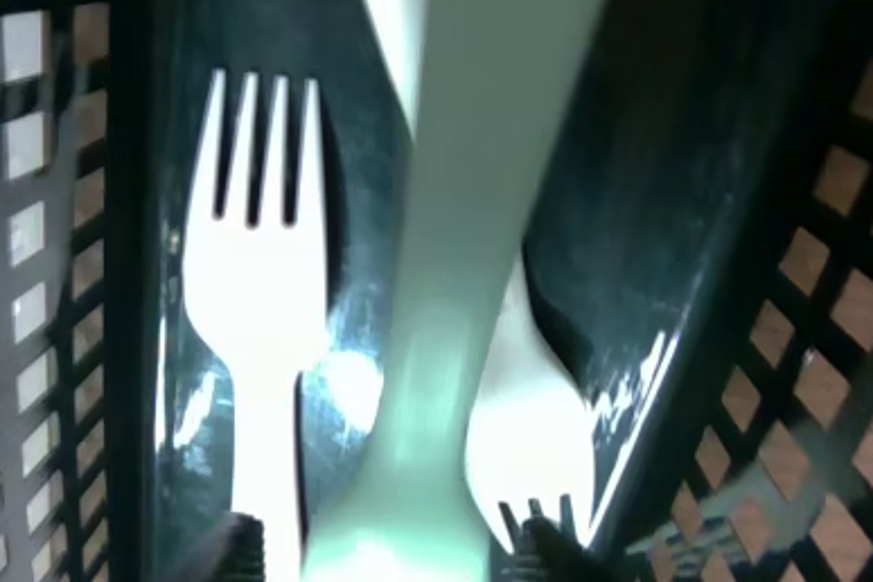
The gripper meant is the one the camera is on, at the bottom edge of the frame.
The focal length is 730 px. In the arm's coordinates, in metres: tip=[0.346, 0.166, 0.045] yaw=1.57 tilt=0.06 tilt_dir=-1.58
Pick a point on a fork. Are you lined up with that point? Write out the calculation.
Fork: at (253, 262)
Where the gripper would land: (403, 369)
Offset right in the picture ≈ -0.025 m
Offset up in the picture ≈ 0.026 m
Picture right, in the arm's axes = (cos(yaw), sin(yaw)) = (cos(1.57), sin(1.57)) = (0.001, 1.000)
Picture up, in the arm's axes = (-sin(yaw), cos(yaw)) = (-1.000, 0.001)
Move = offset right × picture right + offset up × picture up = -0.025 × (0.001, 1.000) + 0.026 × (-1.000, 0.001) = (-0.026, -0.025) m
Goal = tip + move = (0.346, 0.166) + (-0.026, -0.025) = (0.320, 0.141) m
Distance to move = √((-0.026)² + (-0.025)²) = 0.036 m
Lined up (within 0.02 m)? 0.036 ≥ 0.02, so no
